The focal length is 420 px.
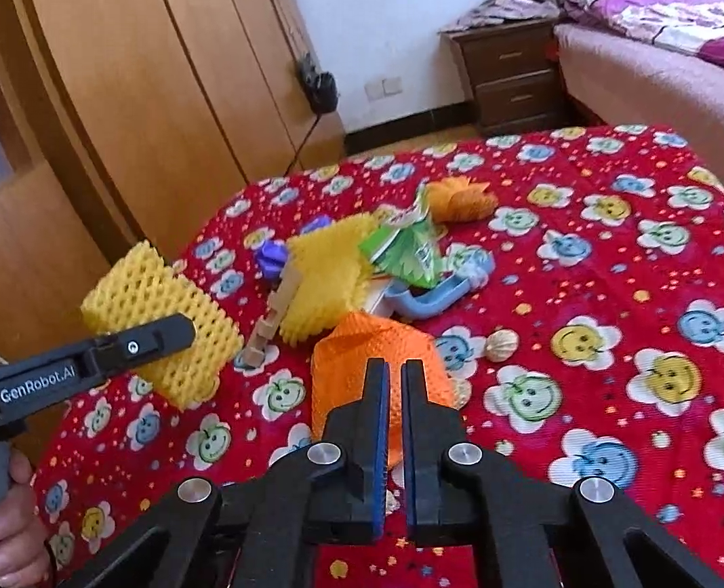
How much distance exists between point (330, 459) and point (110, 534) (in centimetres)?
23.8

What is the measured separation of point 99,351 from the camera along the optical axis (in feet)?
0.478

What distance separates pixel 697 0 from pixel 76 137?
2053 millimetres

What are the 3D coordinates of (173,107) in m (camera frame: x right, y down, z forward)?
(-0.373, -0.350, 0.696)

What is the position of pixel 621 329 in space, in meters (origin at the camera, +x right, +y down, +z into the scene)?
(0.138, 0.022, 0.194)

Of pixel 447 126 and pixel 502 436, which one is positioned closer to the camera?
pixel 502 436

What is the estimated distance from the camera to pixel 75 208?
531 millimetres

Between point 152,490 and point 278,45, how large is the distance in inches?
58.71

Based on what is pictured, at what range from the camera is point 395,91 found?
186.6 centimetres

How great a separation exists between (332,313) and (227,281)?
7.01 inches

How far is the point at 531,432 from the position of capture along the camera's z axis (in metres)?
0.176

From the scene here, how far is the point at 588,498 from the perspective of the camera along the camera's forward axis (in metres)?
0.061

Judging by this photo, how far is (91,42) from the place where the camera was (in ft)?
1.555

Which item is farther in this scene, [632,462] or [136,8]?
[136,8]

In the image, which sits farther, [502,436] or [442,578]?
[502,436]

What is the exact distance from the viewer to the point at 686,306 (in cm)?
18.3

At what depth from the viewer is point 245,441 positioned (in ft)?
0.766

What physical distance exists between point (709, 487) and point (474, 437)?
114 mm

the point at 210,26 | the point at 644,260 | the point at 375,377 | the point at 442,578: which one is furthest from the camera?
the point at 210,26

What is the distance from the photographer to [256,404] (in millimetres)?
252

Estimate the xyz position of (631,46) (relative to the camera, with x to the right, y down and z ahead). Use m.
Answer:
(0.817, -0.752, 0.920)

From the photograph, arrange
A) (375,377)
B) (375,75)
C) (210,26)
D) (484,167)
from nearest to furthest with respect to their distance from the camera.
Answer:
1. (375,377)
2. (484,167)
3. (210,26)
4. (375,75)

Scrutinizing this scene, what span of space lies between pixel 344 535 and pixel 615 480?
0.133m
